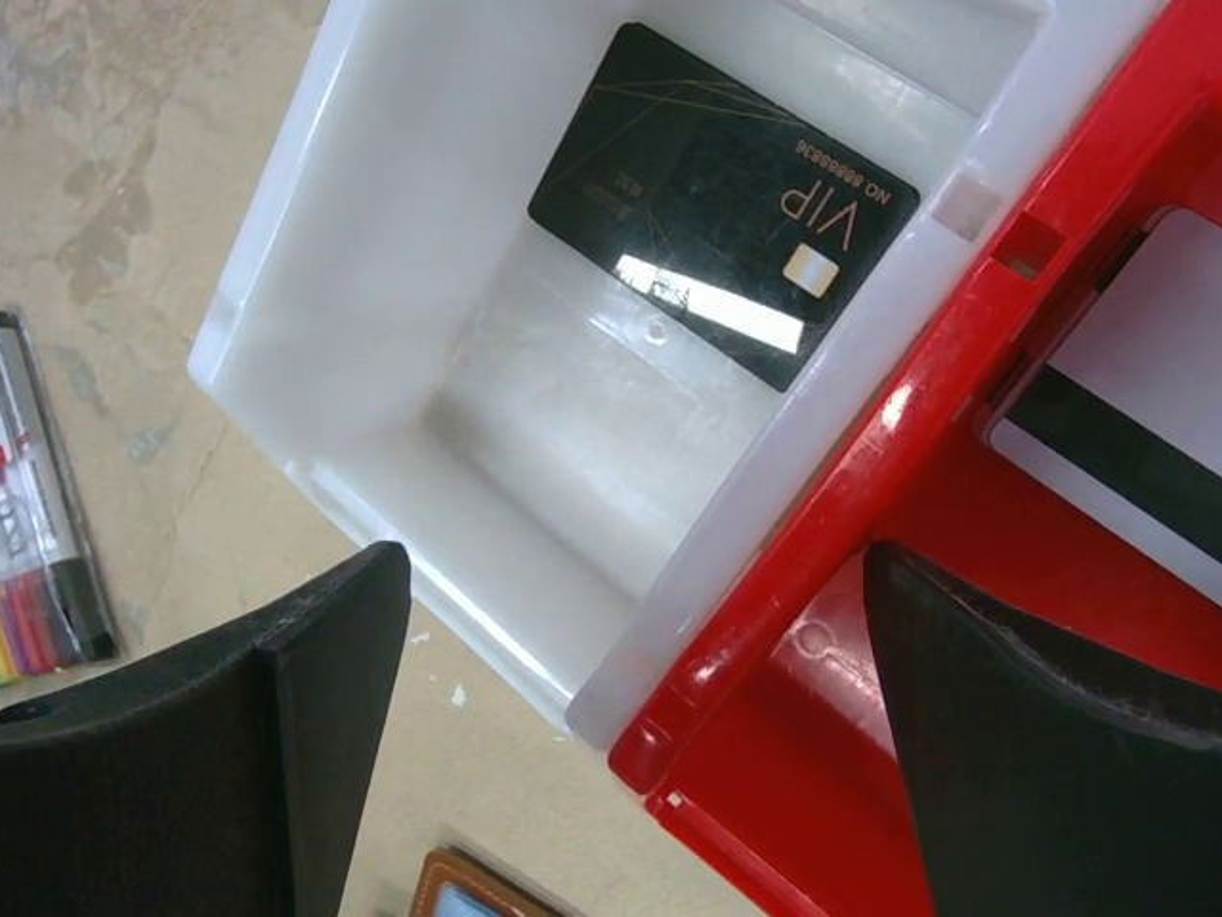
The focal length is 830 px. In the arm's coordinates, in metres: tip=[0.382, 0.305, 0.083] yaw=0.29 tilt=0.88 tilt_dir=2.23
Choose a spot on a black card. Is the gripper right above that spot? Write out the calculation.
Black card: at (722, 201)
Spot straight below the gripper: (743, 509)
Offset right in the image ≈ -0.005 m
Offset up in the image ≈ 0.075 m
Image right, in the arm's axes = (cos(yaw), sin(yaw)) = (cos(0.29), sin(0.29)) = (0.958, 0.286)
Image up, in the arm's axes = (-sin(yaw), cos(yaw)) = (-0.286, 0.958)
Move = offset right · image right + offset up · image up = -0.005 · (0.958, 0.286) + 0.075 · (-0.286, 0.958) = (-0.026, 0.070) m
Goal = tip + move = (0.382, 0.305) + (-0.026, 0.070) = (0.356, 0.375) m
Length of the move = √((-0.026)² + 0.070²) = 0.075 m
Lined up (within 0.02 m)? 0.075 ≥ 0.02, so no
